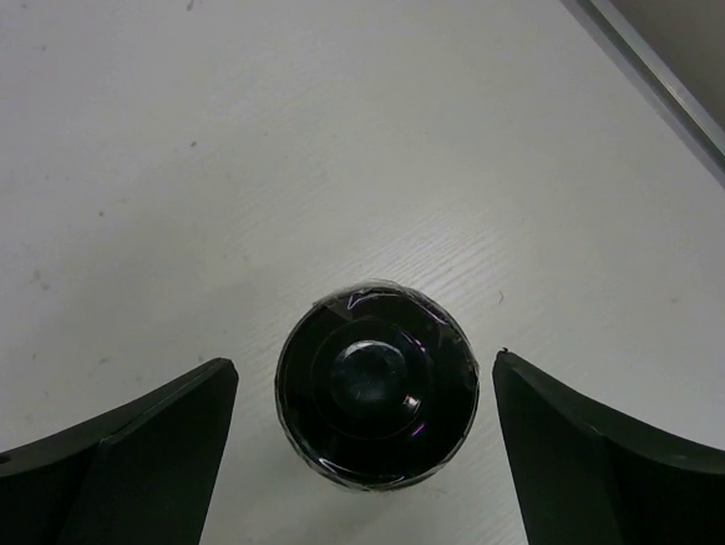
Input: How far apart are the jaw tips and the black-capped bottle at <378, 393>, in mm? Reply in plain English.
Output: The Euclidean distance from the gripper fingertips to the black-capped bottle at <378, 393> is 22 millimetres.
